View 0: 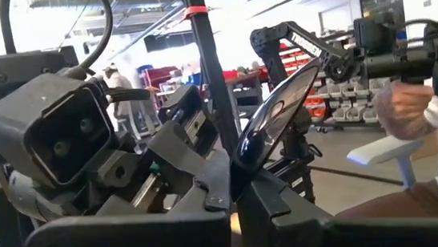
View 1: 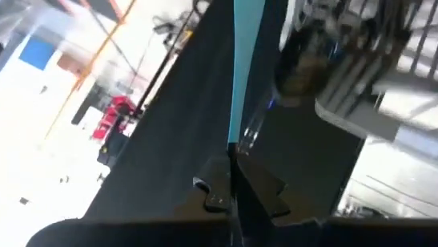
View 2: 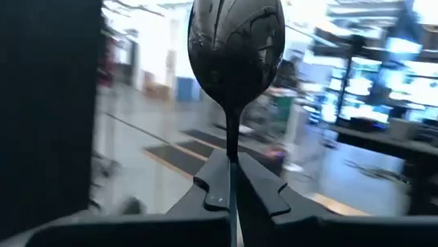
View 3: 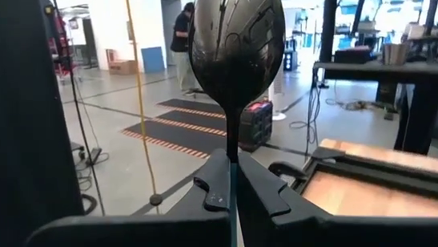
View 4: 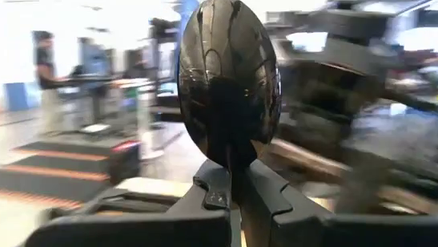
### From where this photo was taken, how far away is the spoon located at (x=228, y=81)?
Approx. 8.3 cm

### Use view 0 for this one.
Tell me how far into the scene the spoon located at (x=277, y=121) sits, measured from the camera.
Approx. 8.6 cm

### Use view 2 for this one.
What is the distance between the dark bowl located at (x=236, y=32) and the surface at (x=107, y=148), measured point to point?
Approx. 339.0 cm

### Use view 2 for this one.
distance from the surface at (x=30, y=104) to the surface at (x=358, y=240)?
Approx. 127.9 cm

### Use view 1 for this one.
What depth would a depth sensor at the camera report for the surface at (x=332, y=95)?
Approx. 17.5 cm

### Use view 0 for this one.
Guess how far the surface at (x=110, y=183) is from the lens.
Approx. 15.2 cm

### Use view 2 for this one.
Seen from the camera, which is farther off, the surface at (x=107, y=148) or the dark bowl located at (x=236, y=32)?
The surface at (x=107, y=148)

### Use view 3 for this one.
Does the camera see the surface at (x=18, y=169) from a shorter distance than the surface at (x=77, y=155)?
Yes

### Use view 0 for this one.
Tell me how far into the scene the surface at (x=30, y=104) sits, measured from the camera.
Approx. 13.3 cm

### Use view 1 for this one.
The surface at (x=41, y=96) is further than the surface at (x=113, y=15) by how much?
Approx. 146.5 cm

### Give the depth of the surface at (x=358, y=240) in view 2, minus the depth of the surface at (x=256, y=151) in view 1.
-112.6 cm

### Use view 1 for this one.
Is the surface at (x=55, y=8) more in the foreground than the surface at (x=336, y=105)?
No

